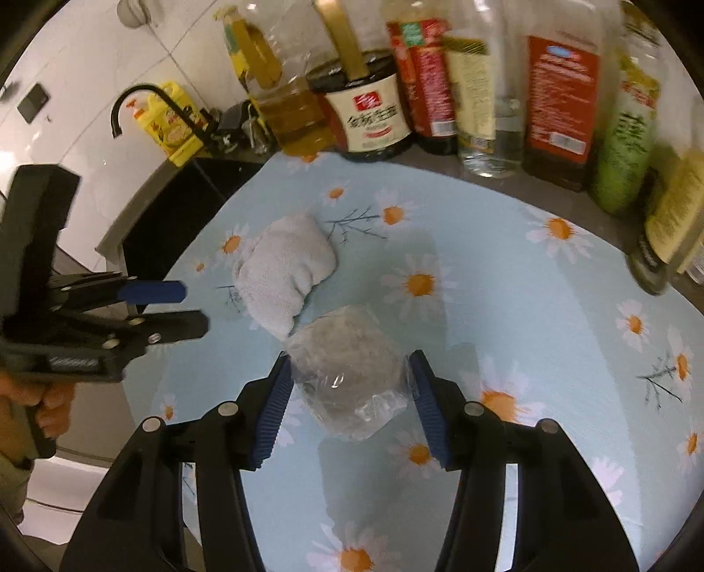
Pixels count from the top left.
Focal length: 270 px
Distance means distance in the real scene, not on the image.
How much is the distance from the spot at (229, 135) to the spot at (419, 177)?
48.9cm
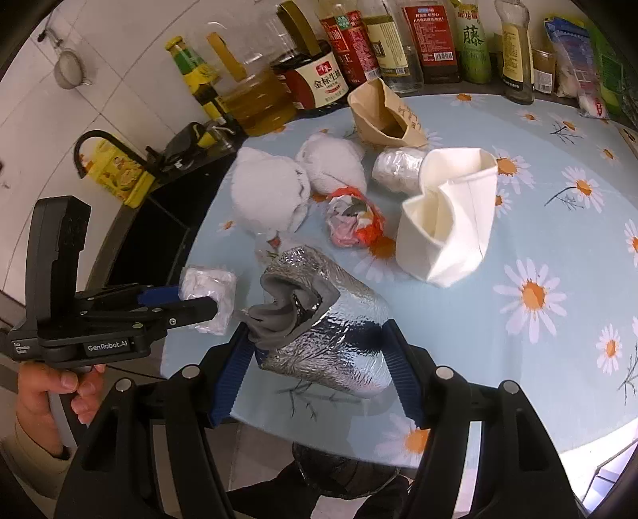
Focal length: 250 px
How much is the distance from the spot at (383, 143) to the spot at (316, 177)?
7.0cm
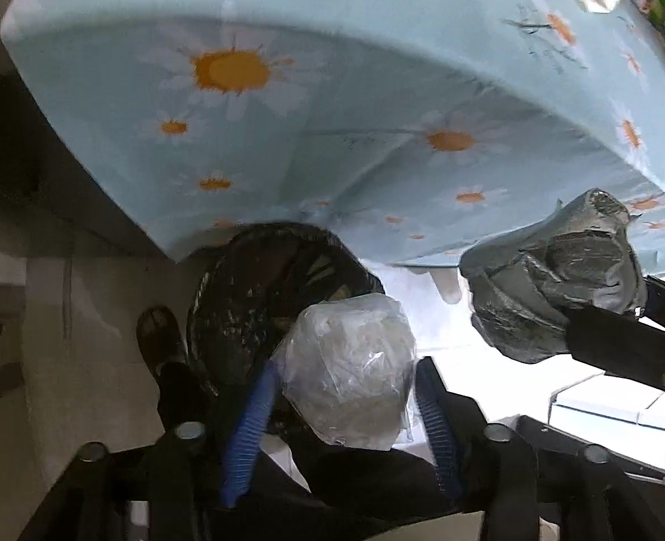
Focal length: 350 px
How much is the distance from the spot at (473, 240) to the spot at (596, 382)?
155.9cm
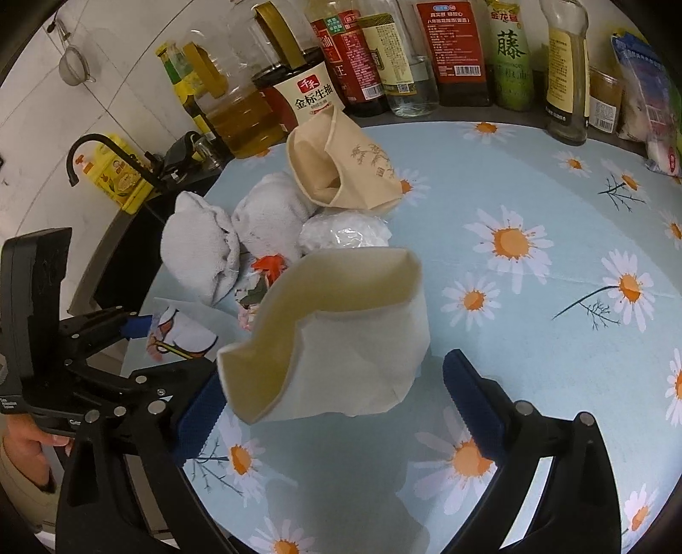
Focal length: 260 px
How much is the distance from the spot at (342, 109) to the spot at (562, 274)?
31.7cm
